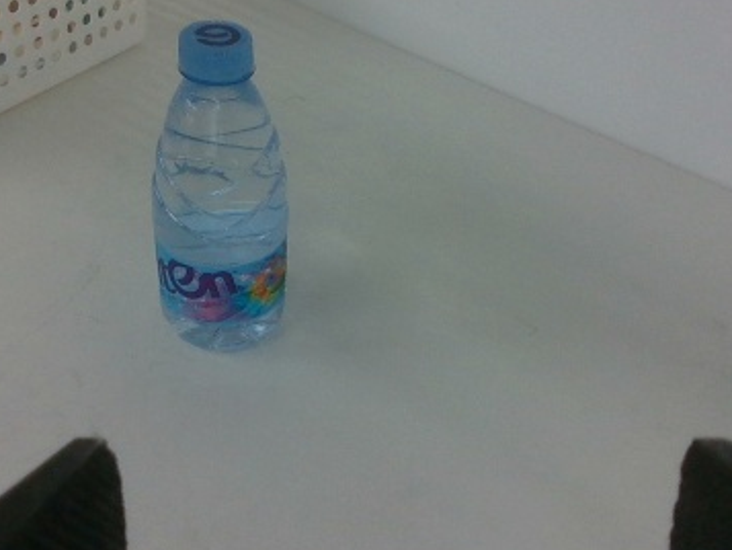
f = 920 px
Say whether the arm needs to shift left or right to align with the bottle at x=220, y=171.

left

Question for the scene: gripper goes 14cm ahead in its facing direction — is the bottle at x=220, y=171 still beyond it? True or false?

true

